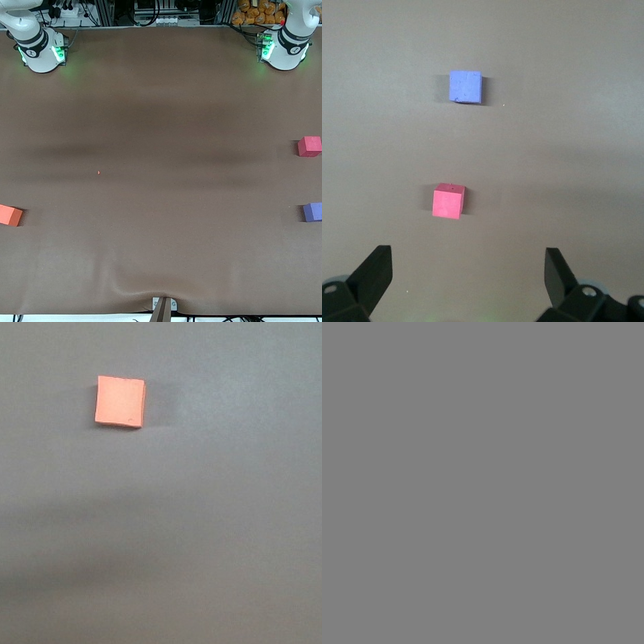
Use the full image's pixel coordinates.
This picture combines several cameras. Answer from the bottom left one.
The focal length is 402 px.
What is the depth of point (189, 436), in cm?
59.8
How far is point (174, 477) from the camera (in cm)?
61.1
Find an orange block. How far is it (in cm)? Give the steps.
Position in the image: (120, 400)
Edge pixels: (96, 399), (144, 404)
Size in pixels = √((144 - 96)² + (404 - 399)²) = 48 px
True size ≈ 6.5 cm
Distance = focal length × true size / size in pixels = 402 × 6.5 / 48 = 54.4 cm
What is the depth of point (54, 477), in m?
0.618
